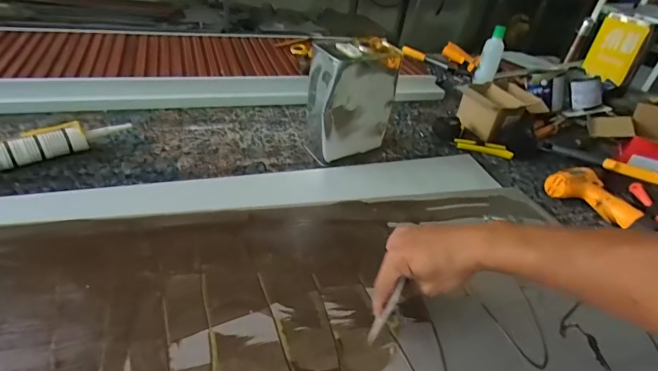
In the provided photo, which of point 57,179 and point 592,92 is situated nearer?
point 57,179

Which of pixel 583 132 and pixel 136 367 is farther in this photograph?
pixel 583 132

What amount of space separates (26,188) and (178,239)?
32.0 centimetres

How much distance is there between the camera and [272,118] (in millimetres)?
985

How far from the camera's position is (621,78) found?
1.570 m

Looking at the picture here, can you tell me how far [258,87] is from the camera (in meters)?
1.044

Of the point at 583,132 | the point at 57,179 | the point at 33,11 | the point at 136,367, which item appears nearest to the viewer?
the point at 136,367

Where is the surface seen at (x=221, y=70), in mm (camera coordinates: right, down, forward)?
(-283, -301, 1041)

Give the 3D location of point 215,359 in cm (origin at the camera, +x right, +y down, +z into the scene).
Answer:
(-12.7, 19.3, 44.0)

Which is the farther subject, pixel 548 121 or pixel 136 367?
pixel 548 121

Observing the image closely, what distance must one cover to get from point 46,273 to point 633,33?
195.5 centimetres

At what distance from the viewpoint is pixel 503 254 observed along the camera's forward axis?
385mm

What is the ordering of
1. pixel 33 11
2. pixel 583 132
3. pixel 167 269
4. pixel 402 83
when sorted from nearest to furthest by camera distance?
1. pixel 167 269
2. pixel 583 132
3. pixel 402 83
4. pixel 33 11

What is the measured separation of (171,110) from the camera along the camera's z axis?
95.4 cm

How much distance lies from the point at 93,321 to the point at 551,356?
0.568 m

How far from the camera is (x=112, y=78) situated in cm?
94.2

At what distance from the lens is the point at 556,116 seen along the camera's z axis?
1131 millimetres

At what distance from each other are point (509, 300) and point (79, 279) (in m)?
0.568

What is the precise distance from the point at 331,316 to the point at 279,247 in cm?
14.0

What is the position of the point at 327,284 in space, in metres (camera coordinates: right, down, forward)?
(-0.003, 0.135, 0.541)

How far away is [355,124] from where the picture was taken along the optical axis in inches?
32.52

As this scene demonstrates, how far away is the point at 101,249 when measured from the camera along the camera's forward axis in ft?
1.761

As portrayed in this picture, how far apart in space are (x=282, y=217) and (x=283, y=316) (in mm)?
230
